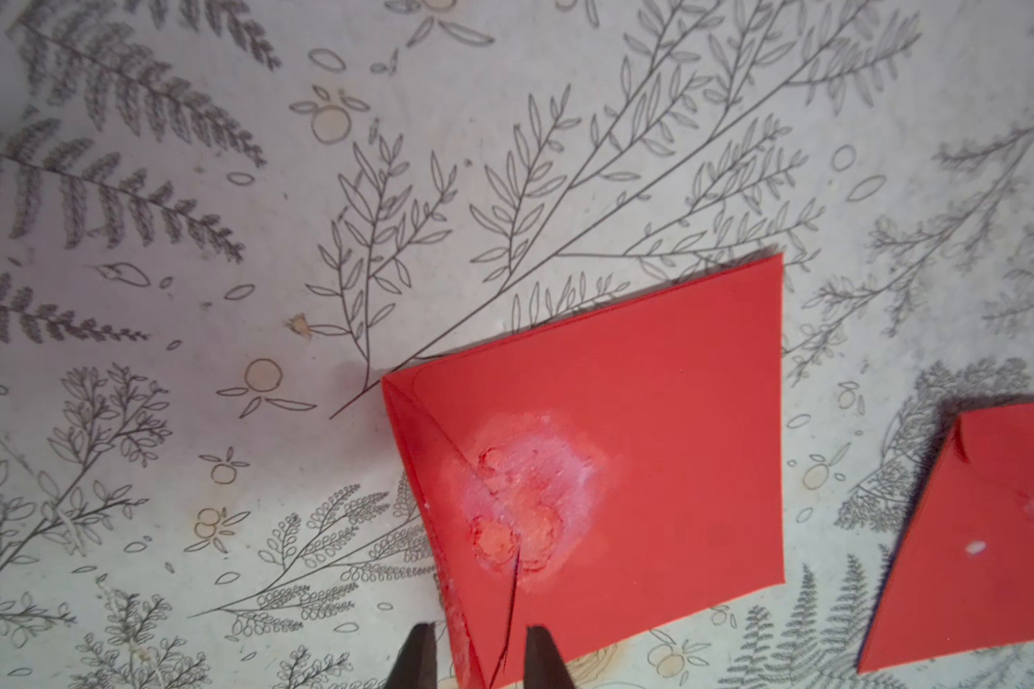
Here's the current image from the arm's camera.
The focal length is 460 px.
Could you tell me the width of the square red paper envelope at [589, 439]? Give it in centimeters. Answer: around 10.8 cm
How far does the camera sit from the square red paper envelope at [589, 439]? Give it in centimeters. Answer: around 12.9 cm
